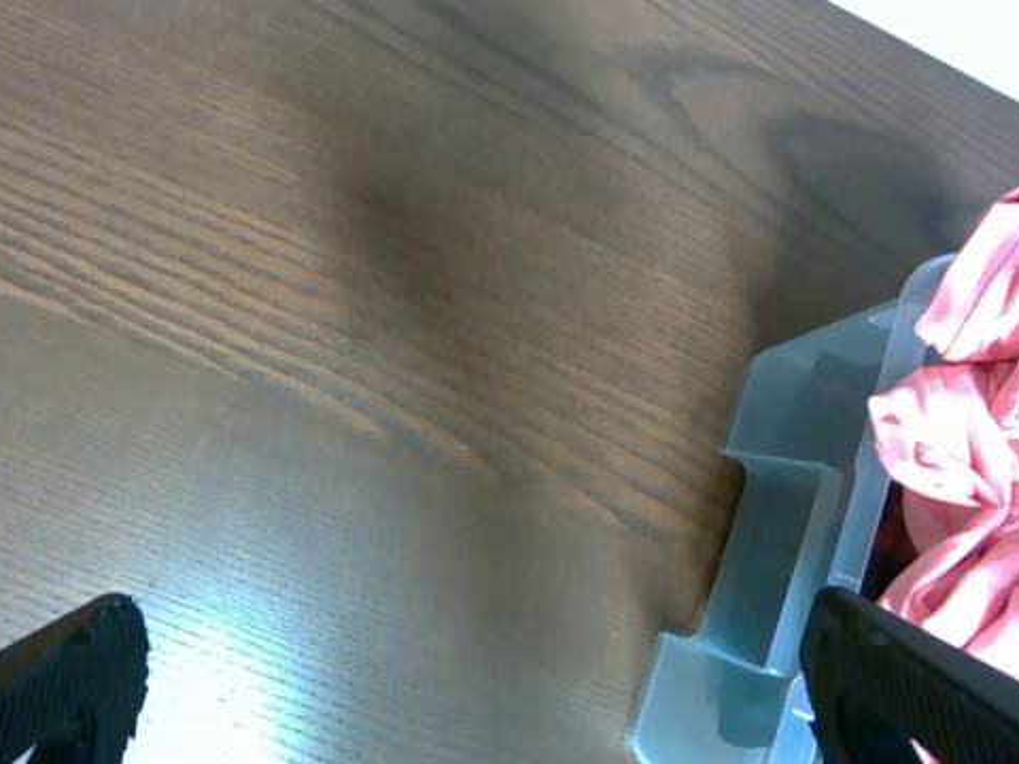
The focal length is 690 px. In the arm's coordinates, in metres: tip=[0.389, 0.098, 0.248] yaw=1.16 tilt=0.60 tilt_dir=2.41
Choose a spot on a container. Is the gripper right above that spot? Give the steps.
Container: at (720, 712)
Spot straight below the gripper: (346, 507)
Gap right in the image ≈ 0.169 m
Gap up in the image ≈ -0.091 m
Image right, in the arm's axes = (cos(yaw), sin(yaw)) = (cos(1.16), sin(1.16)) = (0.399, 0.917)
Image up, in the arm's axes = (-sin(yaw), cos(yaw)) = (-0.917, 0.399)
Move = gap right × image right + gap up × image up = 0.169 × (0.399, 0.917) + (-0.091) × (-0.917, 0.399) = (0.151, 0.119) m
Target = tip + move = (0.389, 0.098) + (0.151, 0.119) = (0.540, 0.217) m
Length of the move = √(0.151² + 0.119²) = 0.192 m
Lined up (within 0.02 m)? 0.192 ≥ 0.02, so no
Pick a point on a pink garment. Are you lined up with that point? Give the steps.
Pink garment: at (1003, 423)
Spot straight below the gripper: (346, 507)
Gap right in the image ≈ 0.232 m
Gap up in the image ≈ 0.038 m
Image right, in the arm's axes = (cos(yaw), sin(yaw)) = (cos(1.16), sin(1.16)) = (0.399, 0.917)
Image up, in the arm's axes = (-sin(yaw), cos(yaw)) = (-0.917, 0.399)
Move = gap right × image right + gap up × image up = 0.232 × (0.399, 0.917) + 0.038 × (-0.917, 0.399) = (0.058, 0.228) m
Target = tip + move = (0.389, 0.098) + (0.058, 0.228) = (0.447, 0.326) m
Length of the move = √(0.058² + 0.228²) = 0.235 m
Lined up (within 0.02 m)? 0.235 ≥ 0.02, so no
